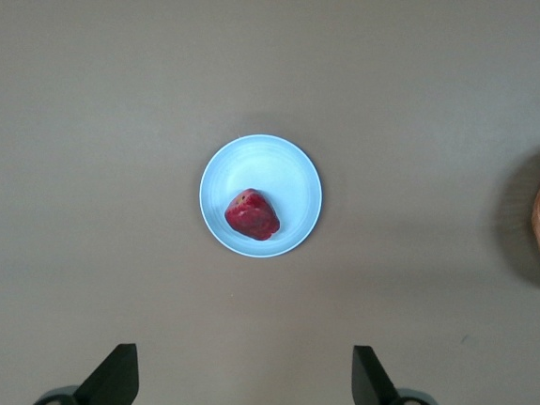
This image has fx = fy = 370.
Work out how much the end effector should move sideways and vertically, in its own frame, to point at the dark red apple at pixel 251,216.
Shift 0.016 meters left and 0.047 meters up.
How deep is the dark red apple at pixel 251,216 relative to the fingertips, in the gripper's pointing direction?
Estimated 0.395 meters.
